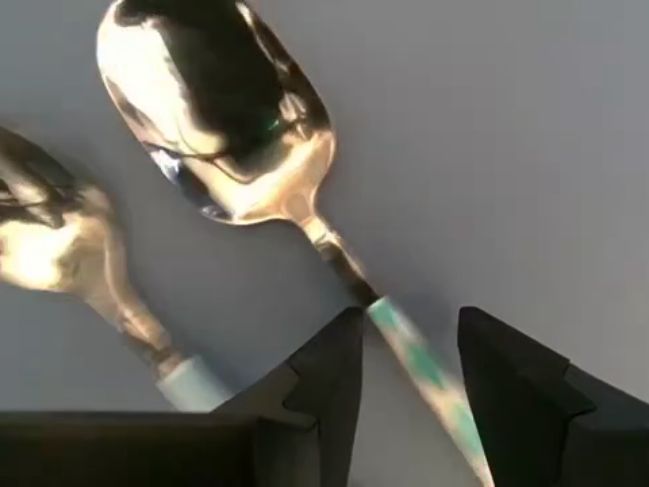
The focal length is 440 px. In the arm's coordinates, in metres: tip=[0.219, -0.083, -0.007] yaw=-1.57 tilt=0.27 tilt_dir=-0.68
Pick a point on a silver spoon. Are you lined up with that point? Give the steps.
Silver spoon: pixel (215, 110)
Where the gripper would land: (409, 324)
Error right in the image ≈ -0.043 m
Error up in the image ≈ 0.049 m
Image right, in the arm's axes = (cos(yaw), sin(yaw)) = (cos(-1.57), sin(-1.57)) = (0.001, -1.000)
Image up, in the arm's axes = (-sin(yaw), cos(yaw)) = (1.000, 0.001)
Move = error right × image right + error up × image up = -0.043 × (0.001, -1.000) + 0.049 × (1.000, 0.001) = (0.049, 0.043) m
New position = tip + move = (0.219, -0.083) + (0.049, 0.043) = (0.268, -0.040) m
Length of the move = √(0.049² + 0.043²) = 0.065 m
Lined up (within 0.02 m)? 0.065 ≥ 0.02, so no
